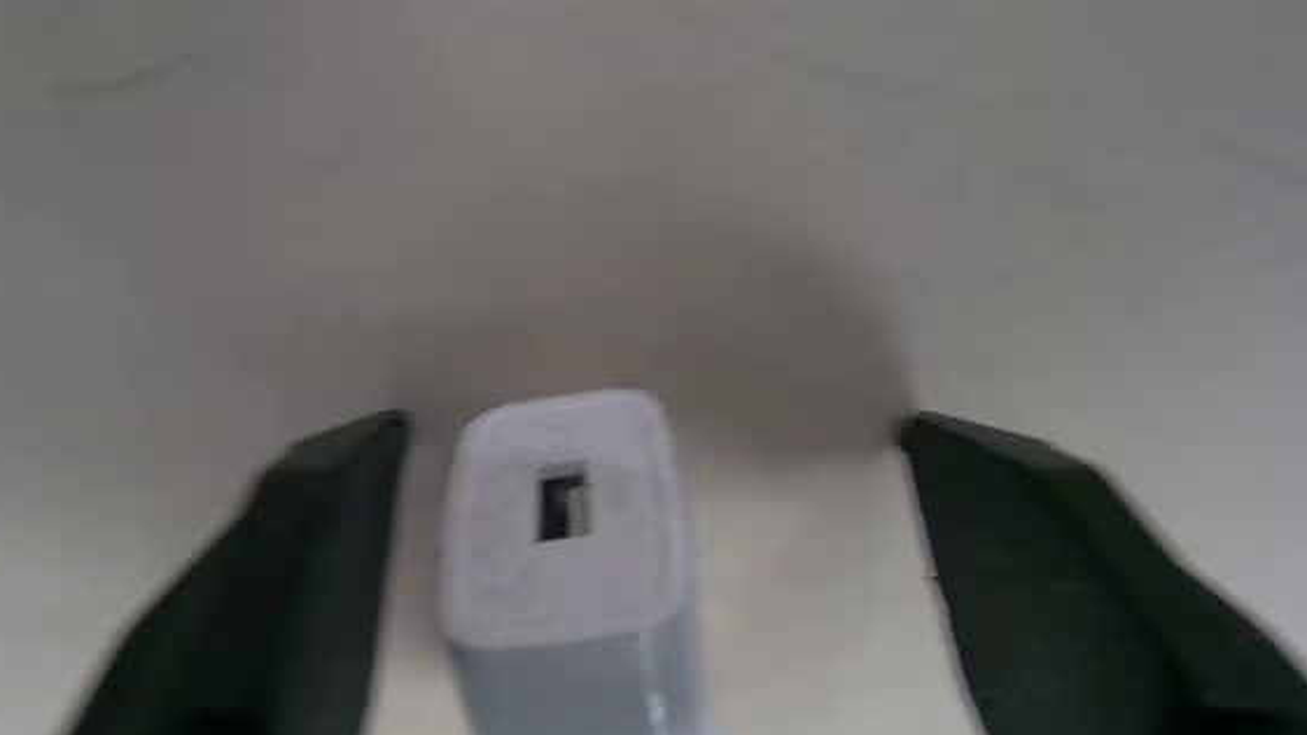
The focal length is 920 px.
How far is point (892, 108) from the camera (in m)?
0.088
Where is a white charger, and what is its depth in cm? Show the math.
Position in the image: (568, 551)
Endpoints: (460, 678), (699, 649)
Span in the image = sqrt((699 - 460)^2 + (678 - 649)^2) = 241 px
Physical span: about 2.2 cm
Distance = focal length * physical span / span in the image = 920 * 2.2 / 241 = 8.4 cm
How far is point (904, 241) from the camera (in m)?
0.095
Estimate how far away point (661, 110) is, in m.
0.088
